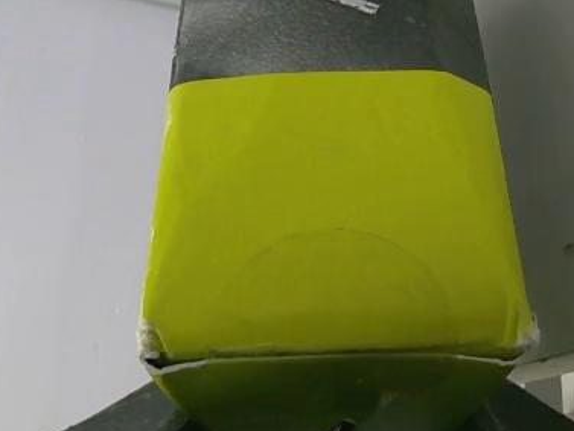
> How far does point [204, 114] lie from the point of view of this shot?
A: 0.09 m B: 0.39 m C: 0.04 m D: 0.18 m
A
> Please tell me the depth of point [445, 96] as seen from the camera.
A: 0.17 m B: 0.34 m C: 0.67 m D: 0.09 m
D
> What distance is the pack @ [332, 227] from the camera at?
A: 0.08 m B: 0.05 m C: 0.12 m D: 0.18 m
A
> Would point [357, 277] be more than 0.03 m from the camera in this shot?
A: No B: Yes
B
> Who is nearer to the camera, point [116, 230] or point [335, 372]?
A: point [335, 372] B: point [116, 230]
A
